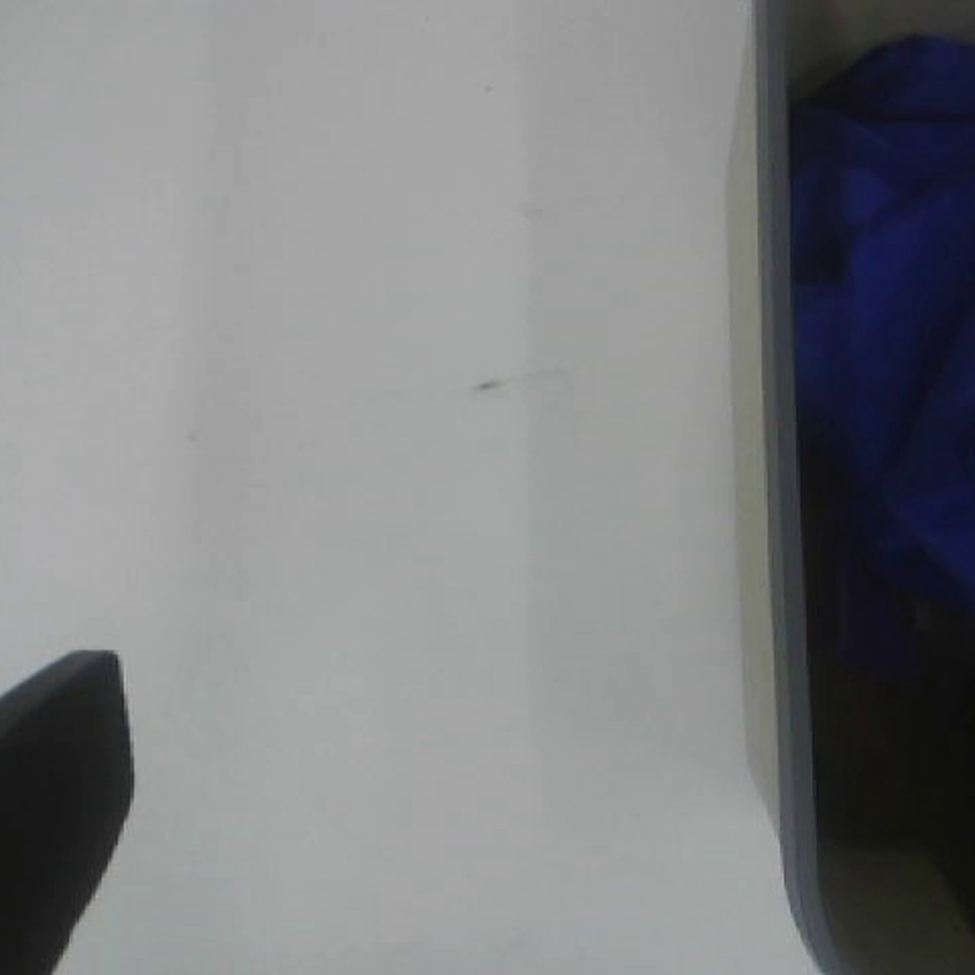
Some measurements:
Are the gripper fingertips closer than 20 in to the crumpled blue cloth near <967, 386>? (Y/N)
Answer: Y.
